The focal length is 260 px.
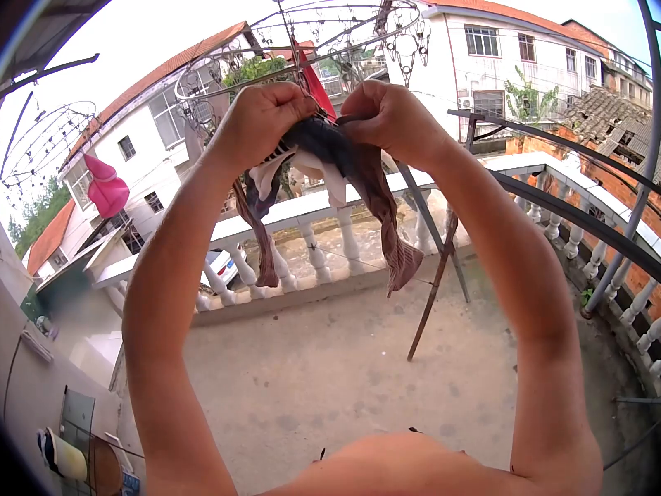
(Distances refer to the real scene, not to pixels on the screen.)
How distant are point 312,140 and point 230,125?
0.245 feet

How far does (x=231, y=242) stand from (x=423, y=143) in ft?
5.38

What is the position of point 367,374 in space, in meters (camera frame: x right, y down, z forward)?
(0.213, 0.767, 1.399)

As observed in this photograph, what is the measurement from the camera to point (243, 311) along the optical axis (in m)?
1.83

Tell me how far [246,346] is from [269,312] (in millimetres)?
335

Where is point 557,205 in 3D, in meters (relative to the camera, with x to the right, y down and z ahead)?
(0.422, -0.079, 0.327)

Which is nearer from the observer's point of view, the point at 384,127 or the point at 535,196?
the point at 384,127

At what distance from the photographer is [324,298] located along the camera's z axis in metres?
1.91

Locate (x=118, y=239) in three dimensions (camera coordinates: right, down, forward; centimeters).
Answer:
(-195.8, -7.6, 172.2)

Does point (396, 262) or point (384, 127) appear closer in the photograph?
point (384, 127)

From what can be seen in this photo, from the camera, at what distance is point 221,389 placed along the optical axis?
1.42 metres

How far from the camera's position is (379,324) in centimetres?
163.4

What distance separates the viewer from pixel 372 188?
27.7 cm

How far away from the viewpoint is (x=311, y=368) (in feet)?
4.95

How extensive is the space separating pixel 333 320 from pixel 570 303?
1696 mm

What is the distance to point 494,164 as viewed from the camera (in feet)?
4.70

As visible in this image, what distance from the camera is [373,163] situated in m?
0.25

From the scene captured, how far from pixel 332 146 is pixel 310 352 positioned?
1.58 meters

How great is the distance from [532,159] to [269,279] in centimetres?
204.4

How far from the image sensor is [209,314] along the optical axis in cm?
183.9
